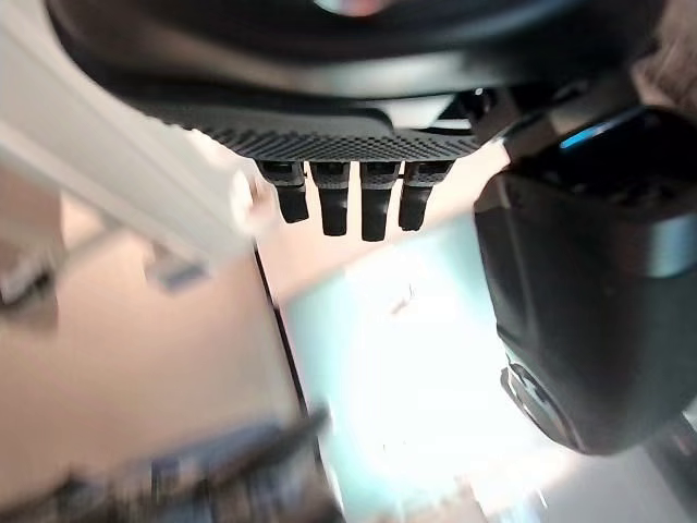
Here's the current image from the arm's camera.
Is the spot at (414, 163) more in the foreground than the spot at (582, 429)? Answer yes or no. Answer: no
Tell me the distance from the viewpoint to the spot at (527, 343). (Unit: mm) Roughly is fine. Leave out the unit. Answer: 70
In terms of distance to the camera, which is greater: the spot at (414, 155) or the spot at (182, 114)? Answer: spot at (414, 155)
Would you say the spot at (552, 356) lies more than 30 millimetres from where the camera is? Answer yes or no. Answer: yes
how far away is the spot at (564, 347) from the camera in this shot
(Unit: mm) Roughly is fine. Leave out the unit. Answer: 61
